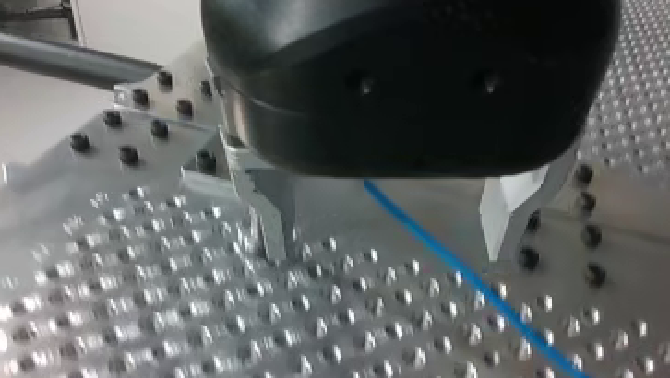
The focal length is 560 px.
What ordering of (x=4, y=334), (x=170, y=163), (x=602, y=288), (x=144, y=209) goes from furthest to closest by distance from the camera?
(x=170, y=163), (x=144, y=209), (x=602, y=288), (x=4, y=334)

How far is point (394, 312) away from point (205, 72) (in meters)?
0.240

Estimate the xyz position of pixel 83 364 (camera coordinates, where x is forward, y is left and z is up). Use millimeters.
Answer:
(198, 88, -62)

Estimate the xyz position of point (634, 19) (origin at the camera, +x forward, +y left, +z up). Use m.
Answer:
(0.585, -0.310, 0.176)

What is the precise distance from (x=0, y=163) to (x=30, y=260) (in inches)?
56.21

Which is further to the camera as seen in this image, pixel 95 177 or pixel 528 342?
pixel 95 177

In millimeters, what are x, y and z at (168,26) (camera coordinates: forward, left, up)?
(1689, 487, 475)

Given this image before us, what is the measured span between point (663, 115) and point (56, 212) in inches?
15.84

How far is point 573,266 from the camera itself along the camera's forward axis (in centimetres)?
26.4

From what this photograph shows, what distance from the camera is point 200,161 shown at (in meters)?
0.295

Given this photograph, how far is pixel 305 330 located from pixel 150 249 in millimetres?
82

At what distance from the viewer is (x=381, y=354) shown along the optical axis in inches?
8.39

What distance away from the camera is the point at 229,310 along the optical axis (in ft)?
0.739

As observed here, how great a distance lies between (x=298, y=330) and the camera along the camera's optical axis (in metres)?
0.219

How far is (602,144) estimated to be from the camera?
36.7 cm

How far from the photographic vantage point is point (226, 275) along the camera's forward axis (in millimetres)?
241

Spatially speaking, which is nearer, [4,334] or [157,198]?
[4,334]

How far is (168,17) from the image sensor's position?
167.0 centimetres

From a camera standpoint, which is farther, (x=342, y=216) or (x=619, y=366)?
(x=342, y=216)

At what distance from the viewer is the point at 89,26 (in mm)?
1772

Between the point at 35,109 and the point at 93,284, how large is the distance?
65.72 inches

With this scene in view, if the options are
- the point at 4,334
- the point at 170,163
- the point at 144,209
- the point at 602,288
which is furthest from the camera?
the point at 170,163

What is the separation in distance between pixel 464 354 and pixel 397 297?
0.121 feet
